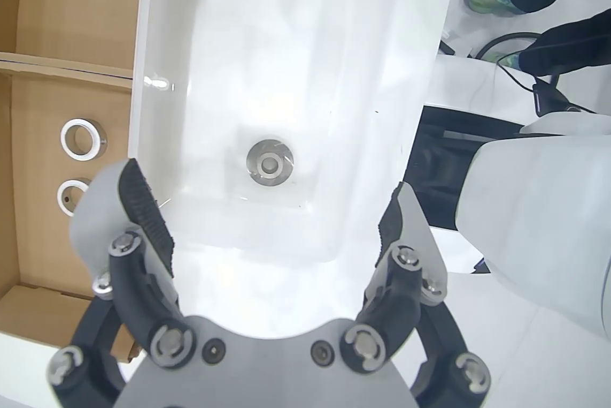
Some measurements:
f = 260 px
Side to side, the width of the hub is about two inches.
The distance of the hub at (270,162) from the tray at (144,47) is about six inches.
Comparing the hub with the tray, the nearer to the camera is the tray.
